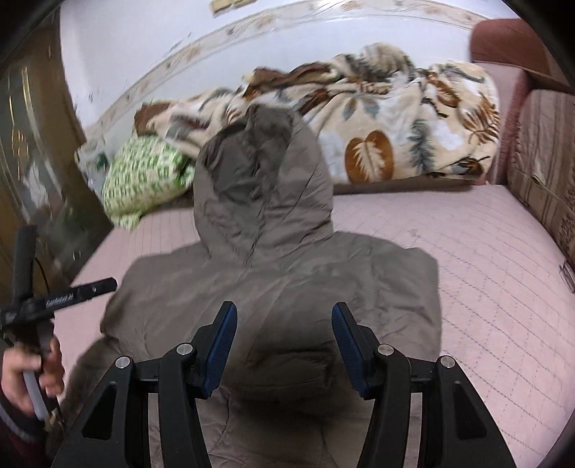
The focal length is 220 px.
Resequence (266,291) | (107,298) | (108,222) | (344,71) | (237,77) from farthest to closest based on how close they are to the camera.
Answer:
(108,222), (237,77), (344,71), (107,298), (266,291)

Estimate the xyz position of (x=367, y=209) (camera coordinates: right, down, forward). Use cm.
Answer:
(16.3, -7.2, 40.5)

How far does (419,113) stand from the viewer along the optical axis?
339 millimetres

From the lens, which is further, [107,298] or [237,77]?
[237,77]

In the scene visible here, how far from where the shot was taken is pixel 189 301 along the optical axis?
0.24 metres

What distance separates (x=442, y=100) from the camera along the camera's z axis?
348mm

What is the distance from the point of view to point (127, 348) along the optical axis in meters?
0.22

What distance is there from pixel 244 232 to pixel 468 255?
38.0 cm

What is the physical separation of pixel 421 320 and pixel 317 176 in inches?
9.35

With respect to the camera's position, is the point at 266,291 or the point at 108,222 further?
the point at 108,222

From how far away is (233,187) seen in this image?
42.9 centimetres

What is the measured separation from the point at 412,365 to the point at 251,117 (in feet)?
1.33

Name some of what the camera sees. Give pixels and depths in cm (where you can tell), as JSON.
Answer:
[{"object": "grey-brown hooded coat", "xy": [280, 288], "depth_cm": 21.9}, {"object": "striped sofa cushion", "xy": [543, 162]}, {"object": "leaf-patterned blanket", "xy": [395, 126], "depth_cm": 35.8}, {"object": "green-and-white pillow", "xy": [144, 176], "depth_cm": 50.4}, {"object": "pink quilted mattress", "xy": [467, 270], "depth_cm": 23.1}]

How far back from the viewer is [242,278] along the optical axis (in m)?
0.25

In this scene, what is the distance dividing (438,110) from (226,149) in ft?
1.60

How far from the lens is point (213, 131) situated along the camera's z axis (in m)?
0.48

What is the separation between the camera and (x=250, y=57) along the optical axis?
54.0cm

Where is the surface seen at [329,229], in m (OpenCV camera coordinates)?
(0.072, -0.026, 0.340)
